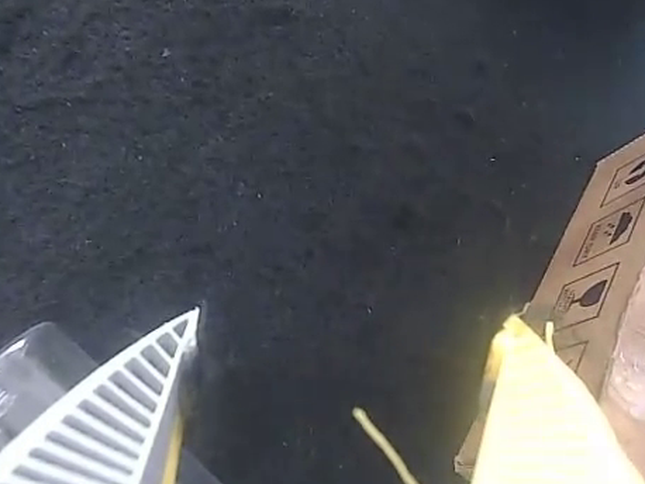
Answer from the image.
- the box at (633,260) to the point at (3,38) dist (mm): 192
- which farther the box at (633,260) vs the point at (520,428): box at (633,260)
- spatial distance the point at (66,338) to the point at (435,144) (mm): 143
- 3D dist the point at (209,282) to the point at (295,266) (mm): 27
- Distance (the point at (520,428), the point at (524,37)) (mm): 220
